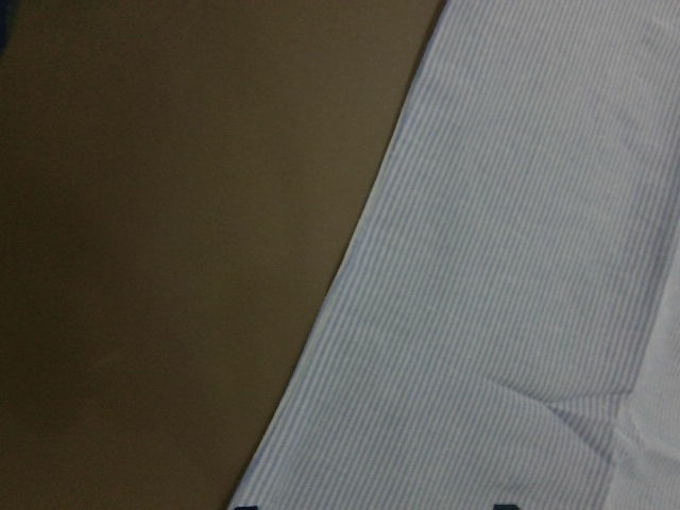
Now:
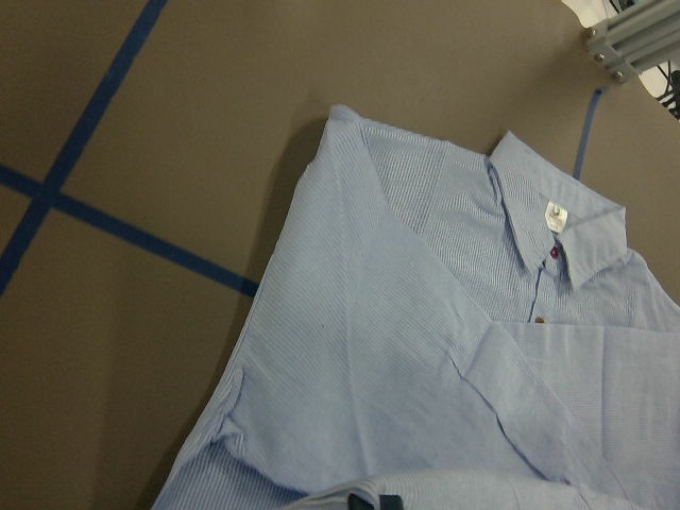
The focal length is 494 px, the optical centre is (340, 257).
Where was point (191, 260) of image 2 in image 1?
out of view
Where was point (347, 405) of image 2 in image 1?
out of view
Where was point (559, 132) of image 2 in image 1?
out of view
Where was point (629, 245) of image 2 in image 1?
out of view
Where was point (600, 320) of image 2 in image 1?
out of view
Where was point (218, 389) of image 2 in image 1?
out of view
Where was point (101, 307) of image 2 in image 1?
out of view
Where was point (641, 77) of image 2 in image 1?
out of view
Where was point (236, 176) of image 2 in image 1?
out of view
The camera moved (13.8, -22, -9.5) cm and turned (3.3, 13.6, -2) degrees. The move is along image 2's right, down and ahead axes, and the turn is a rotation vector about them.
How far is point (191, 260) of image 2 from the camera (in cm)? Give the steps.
Match in image 1: out of view, so can't triangulate
Depth ≈ 31.7 cm
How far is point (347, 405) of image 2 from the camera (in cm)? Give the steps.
Match in image 1: out of view, so can't triangulate
Depth ≈ 35.7 cm
